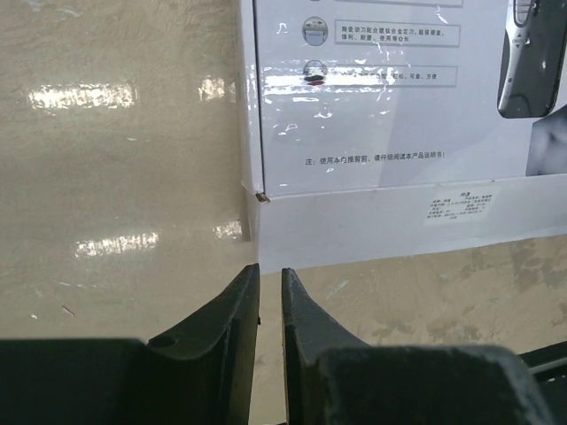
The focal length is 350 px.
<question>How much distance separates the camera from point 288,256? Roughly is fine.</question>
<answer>Approximately 22 cm</answer>
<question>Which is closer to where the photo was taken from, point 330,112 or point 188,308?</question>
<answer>Point 330,112</answer>
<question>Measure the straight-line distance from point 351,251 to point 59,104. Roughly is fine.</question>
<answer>Approximately 20 cm</answer>
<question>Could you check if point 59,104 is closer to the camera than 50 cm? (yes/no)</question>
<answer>Yes</answer>
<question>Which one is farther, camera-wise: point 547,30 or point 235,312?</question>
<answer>Point 547,30</answer>
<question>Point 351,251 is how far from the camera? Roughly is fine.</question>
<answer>Approximately 22 cm</answer>
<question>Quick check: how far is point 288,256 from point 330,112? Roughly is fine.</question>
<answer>Approximately 9 cm</answer>
